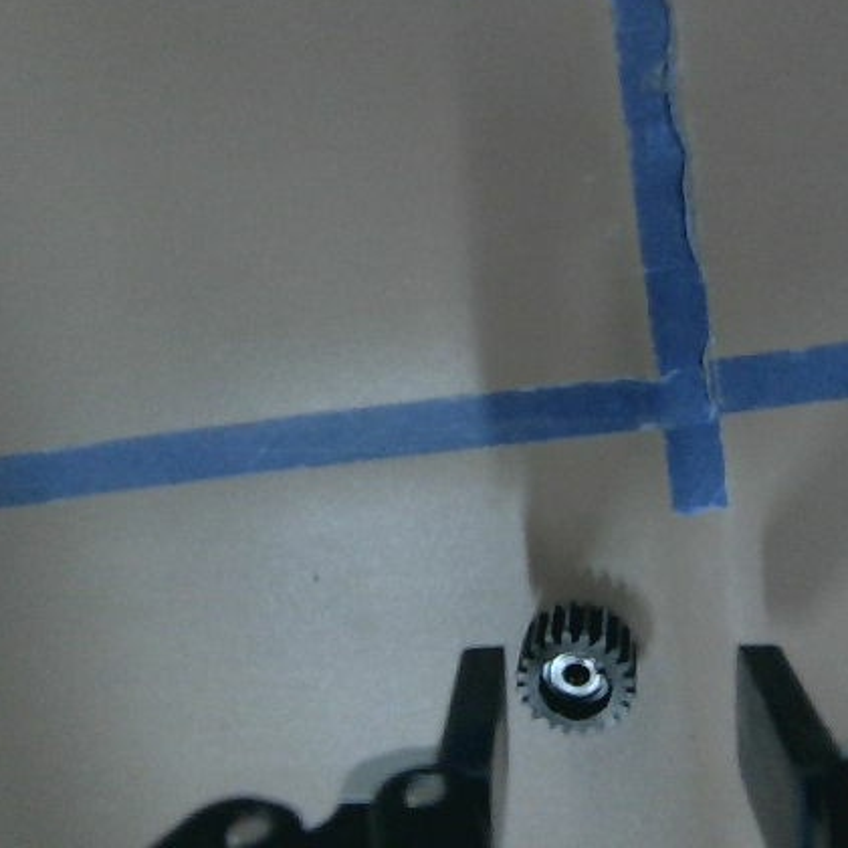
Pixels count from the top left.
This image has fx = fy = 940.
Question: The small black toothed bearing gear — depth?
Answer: about 17.1 cm

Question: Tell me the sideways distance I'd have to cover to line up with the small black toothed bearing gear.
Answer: left: 0.7 cm

